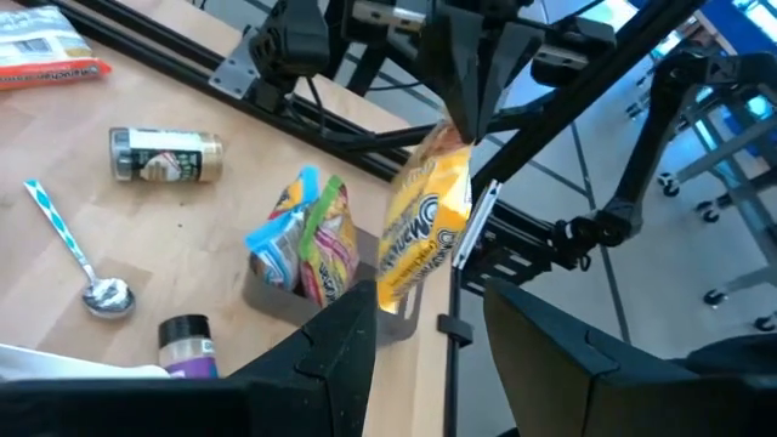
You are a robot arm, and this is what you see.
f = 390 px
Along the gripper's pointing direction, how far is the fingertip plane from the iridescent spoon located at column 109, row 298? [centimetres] 22.0cm
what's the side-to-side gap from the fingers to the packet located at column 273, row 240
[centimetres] left 11.9cm
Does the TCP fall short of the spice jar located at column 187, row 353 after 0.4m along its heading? no
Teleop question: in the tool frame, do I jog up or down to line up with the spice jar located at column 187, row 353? down
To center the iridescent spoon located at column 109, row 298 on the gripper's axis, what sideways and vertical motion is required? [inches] left 10.8in, down 5.3in
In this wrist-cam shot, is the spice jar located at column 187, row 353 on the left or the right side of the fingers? left
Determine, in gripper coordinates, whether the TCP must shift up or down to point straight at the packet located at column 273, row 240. down
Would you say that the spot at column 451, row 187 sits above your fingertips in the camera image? yes
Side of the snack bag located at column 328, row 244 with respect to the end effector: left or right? left
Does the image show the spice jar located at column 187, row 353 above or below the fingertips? below
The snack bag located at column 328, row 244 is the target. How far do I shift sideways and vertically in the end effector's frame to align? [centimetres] left 7.7cm, down 10.6cm
